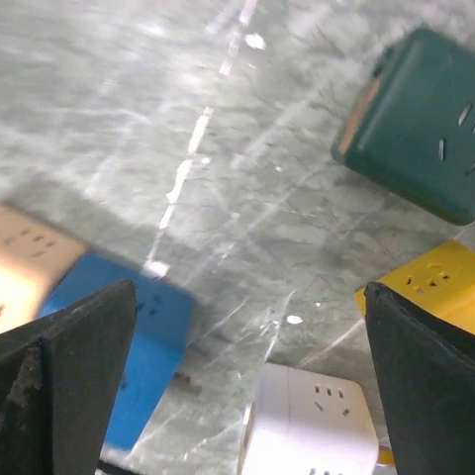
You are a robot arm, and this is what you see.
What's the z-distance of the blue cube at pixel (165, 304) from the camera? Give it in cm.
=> about 21 cm
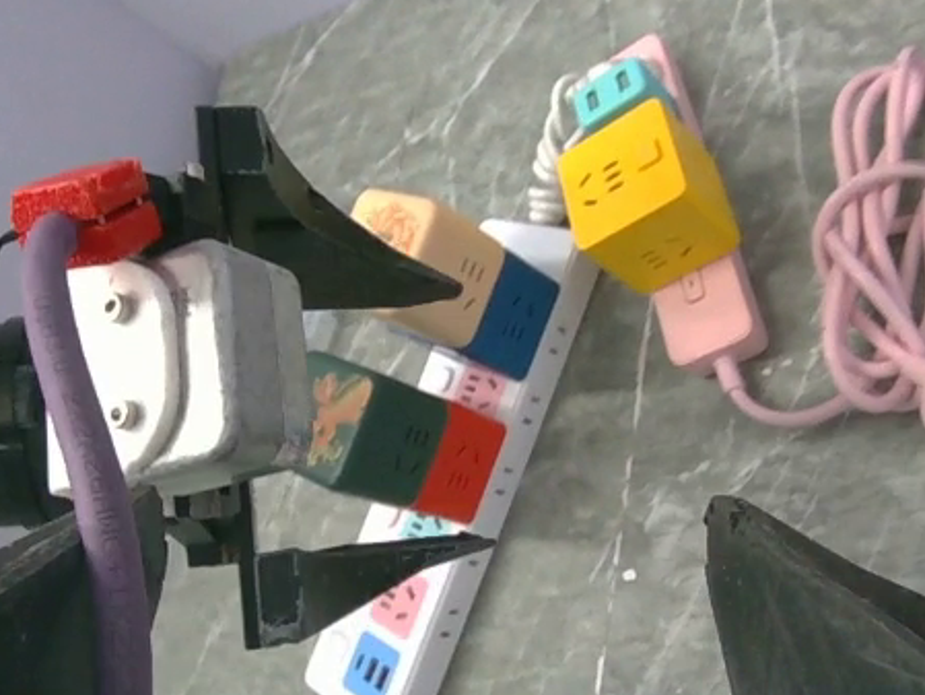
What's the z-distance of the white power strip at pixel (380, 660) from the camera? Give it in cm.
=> about 50 cm
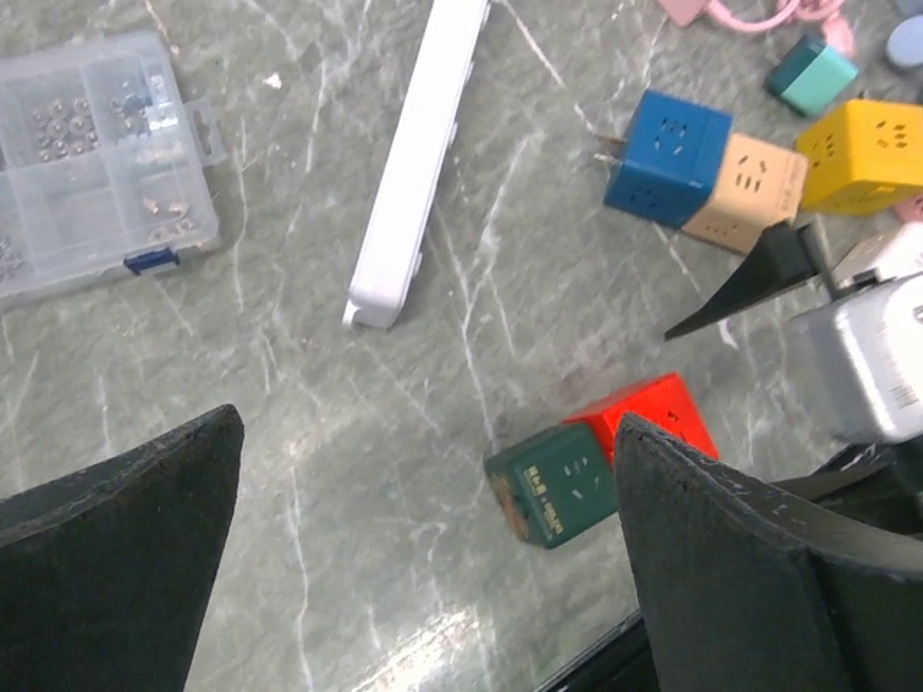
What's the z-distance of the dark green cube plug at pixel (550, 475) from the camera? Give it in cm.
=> about 35 cm
